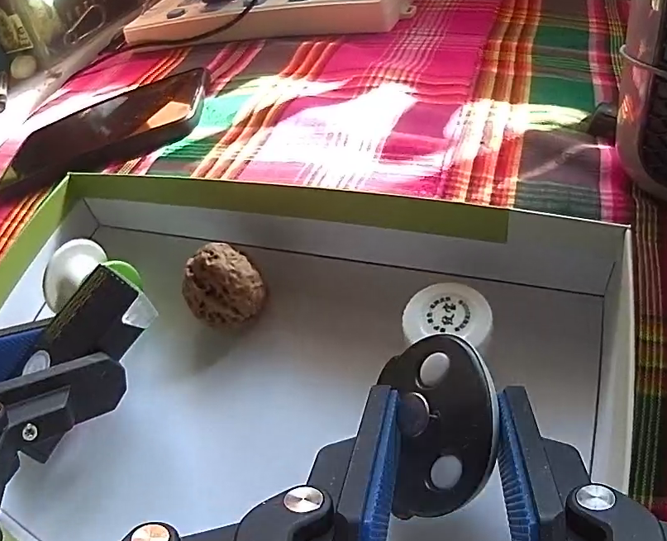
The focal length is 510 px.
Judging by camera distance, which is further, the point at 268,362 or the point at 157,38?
the point at 157,38

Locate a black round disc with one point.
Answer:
[443,434]

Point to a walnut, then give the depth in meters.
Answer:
[221, 287], 0.168 meters

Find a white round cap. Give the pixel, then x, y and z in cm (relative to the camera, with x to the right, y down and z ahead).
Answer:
(447, 314), at (3.3, 1.3, 14.6)

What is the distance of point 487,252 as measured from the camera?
0.160 metres

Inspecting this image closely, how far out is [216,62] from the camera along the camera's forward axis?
1.167 ft

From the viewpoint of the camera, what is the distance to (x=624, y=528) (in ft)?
0.202

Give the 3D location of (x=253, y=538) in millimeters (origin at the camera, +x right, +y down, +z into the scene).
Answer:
(-14, 41, 71)

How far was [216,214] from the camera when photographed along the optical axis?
20.1 cm

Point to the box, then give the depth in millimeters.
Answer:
(248,423), 160 millimeters

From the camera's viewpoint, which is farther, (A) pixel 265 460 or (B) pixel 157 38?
(B) pixel 157 38

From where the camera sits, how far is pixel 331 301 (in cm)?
18.2

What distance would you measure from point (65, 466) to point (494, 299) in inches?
6.70

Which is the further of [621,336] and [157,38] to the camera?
[157,38]

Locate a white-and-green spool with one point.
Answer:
(83, 268)

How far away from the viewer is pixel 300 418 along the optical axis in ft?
0.514

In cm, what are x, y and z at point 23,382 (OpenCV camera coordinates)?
(-8.8, 3.0, 12.1)

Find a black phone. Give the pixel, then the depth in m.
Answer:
(107, 128), 0.299 m

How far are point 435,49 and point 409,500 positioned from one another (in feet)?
0.910

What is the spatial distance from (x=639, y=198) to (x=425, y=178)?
0.094 meters

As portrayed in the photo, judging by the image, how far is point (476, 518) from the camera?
12.4 centimetres

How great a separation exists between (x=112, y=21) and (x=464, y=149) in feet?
1.682

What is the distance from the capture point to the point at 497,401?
0.109m
